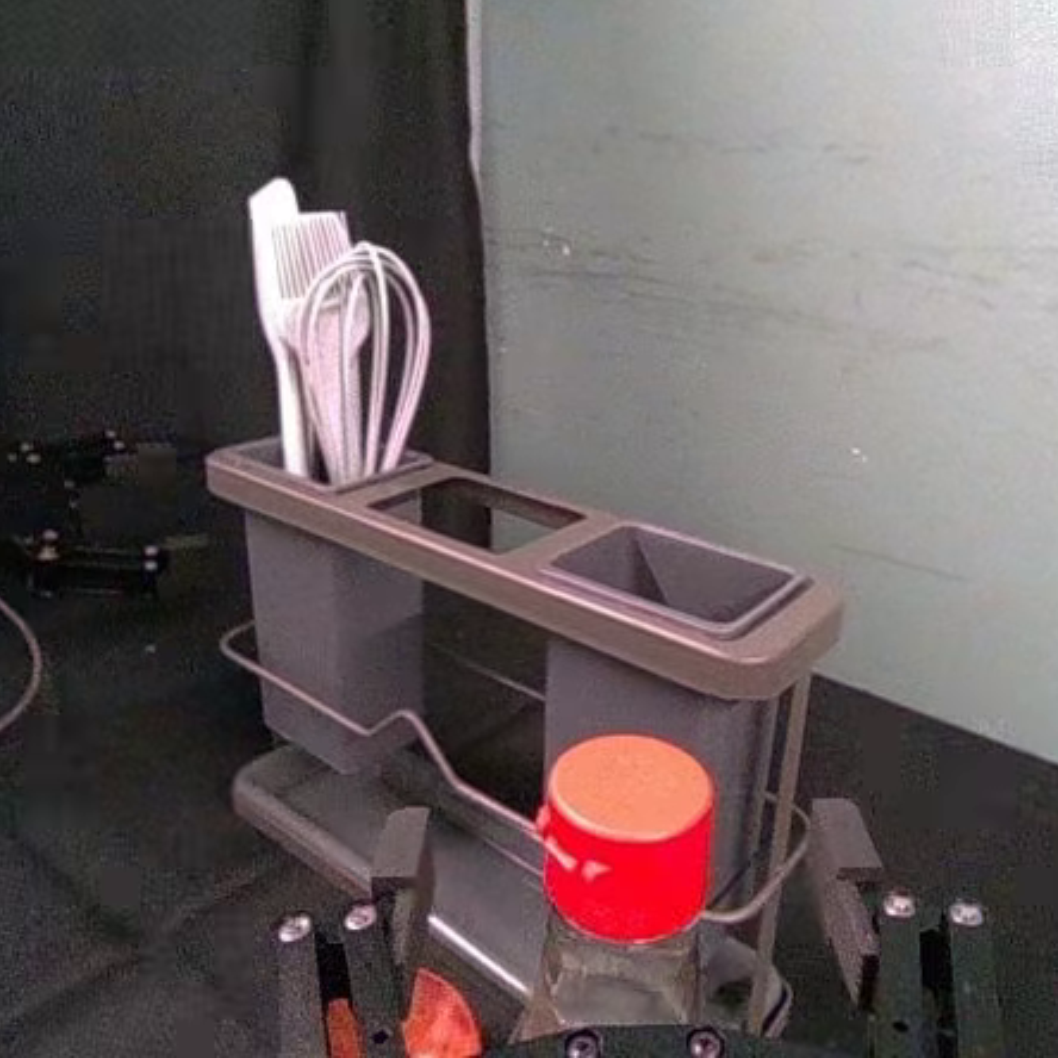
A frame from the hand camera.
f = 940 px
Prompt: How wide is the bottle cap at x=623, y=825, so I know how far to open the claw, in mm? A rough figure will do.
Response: 29 mm.

